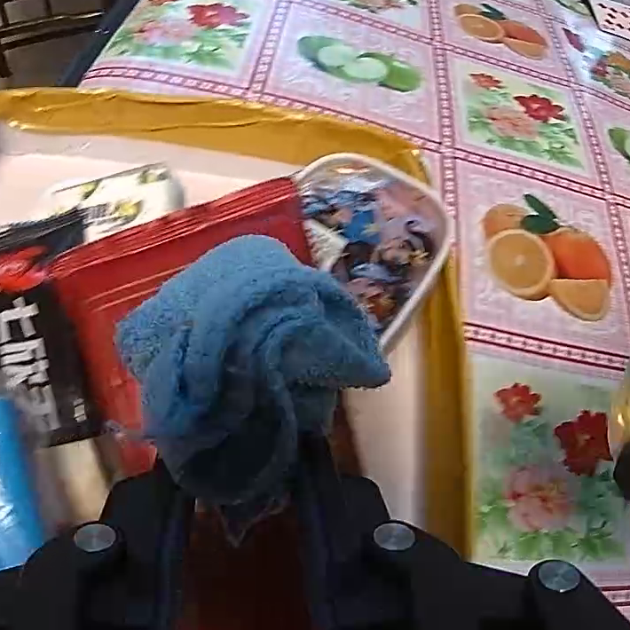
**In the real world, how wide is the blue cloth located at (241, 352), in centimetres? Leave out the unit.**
4.8

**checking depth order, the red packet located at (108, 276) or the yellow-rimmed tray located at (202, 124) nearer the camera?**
red packet

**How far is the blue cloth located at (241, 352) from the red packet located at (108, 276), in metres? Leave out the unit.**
0.082

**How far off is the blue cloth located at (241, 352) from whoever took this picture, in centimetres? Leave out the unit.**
9.6

